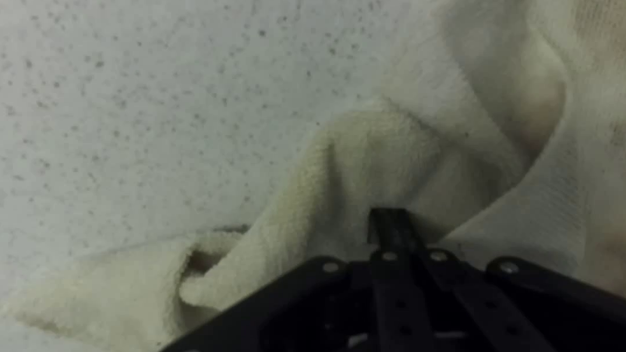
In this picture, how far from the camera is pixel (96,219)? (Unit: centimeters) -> 16.1
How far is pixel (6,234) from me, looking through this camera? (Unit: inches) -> 6.3
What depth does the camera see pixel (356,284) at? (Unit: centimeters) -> 12.2
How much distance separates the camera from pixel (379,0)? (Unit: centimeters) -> 14.0
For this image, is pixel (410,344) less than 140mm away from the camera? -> yes
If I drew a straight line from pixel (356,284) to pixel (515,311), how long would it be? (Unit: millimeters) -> 42
